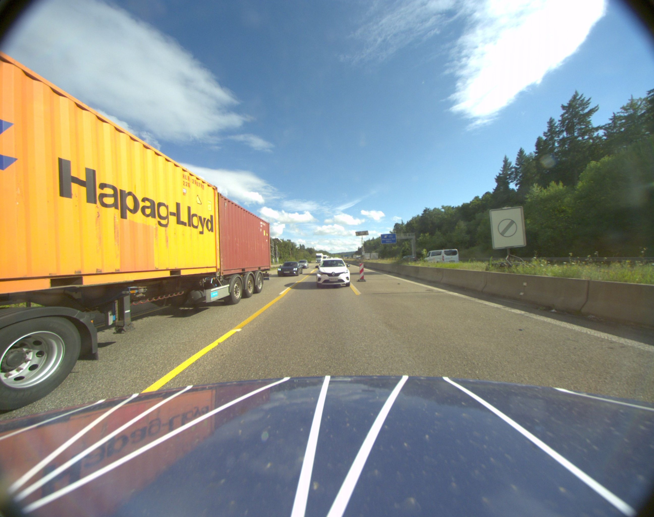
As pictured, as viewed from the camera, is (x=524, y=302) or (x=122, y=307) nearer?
(x=122, y=307)

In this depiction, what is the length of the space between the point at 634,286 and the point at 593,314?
90 centimetres

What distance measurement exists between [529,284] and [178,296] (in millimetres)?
10654

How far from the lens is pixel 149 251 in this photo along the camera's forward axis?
14.3ft

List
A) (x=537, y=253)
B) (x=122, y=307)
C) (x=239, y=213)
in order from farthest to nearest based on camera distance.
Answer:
(x=537, y=253) → (x=239, y=213) → (x=122, y=307)

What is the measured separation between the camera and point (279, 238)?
5096 cm

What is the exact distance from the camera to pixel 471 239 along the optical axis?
56960 millimetres

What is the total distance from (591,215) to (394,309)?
28768 mm

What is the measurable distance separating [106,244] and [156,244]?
105 centimetres

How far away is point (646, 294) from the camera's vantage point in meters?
4.50

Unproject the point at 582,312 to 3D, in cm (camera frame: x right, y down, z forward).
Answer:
(614, 125, 554)

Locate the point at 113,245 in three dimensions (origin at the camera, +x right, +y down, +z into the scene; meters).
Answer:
(-3.42, -0.25, 3.65)

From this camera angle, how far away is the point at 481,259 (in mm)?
37056

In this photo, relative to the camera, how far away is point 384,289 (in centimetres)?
1170

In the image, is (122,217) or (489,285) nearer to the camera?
(122,217)

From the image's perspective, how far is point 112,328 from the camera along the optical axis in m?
4.21

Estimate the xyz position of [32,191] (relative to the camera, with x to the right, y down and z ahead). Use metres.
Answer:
(-3.45, -0.81, 2.67)

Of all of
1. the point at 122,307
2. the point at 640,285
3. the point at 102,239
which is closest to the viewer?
the point at 102,239

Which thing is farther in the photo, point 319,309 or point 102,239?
point 319,309

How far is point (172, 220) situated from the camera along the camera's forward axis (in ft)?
16.8

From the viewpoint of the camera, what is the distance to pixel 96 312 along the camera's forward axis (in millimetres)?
4028

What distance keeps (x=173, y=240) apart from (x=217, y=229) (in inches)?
78.0

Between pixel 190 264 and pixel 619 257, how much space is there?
3555cm
